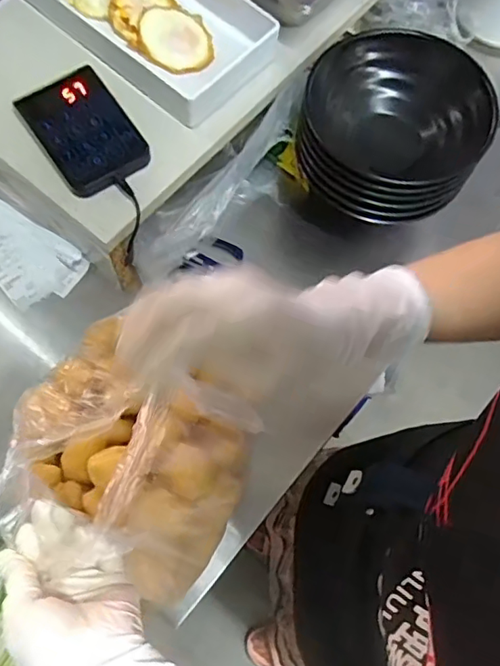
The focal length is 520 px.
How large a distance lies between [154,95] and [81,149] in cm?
9.9

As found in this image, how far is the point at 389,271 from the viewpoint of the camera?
362 millimetres

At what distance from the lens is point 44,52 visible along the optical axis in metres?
0.60

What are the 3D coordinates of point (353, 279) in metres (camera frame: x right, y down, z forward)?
(0.068, -0.034, 0.354)

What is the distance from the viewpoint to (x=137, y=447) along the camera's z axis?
357 millimetres

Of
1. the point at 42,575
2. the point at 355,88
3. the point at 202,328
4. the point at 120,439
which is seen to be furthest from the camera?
the point at 355,88

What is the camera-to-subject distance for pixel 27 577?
308 mm

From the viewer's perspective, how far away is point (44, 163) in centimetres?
52.6

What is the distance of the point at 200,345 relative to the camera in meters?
0.27

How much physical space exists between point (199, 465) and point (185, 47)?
1.431 feet

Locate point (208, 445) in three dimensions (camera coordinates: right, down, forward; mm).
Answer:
(-36, 97, 442)

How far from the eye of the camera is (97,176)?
519mm

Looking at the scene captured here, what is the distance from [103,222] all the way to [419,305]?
315 millimetres

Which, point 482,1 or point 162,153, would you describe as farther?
point 482,1

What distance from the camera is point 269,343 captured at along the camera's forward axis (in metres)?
0.28

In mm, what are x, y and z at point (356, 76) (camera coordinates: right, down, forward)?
(114, -275, 596)

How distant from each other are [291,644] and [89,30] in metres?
0.88

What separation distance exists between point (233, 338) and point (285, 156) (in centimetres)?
45.2

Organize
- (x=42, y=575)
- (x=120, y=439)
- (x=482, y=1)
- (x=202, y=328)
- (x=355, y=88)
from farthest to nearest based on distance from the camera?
(x=482, y=1), (x=355, y=88), (x=120, y=439), (x=42, y=575), (x=202, y=328)

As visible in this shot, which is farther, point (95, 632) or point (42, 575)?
point (42, 575)

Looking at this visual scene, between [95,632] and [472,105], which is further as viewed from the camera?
[472,105]

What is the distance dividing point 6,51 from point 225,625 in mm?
1199

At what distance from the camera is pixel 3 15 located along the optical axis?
0.60 meters
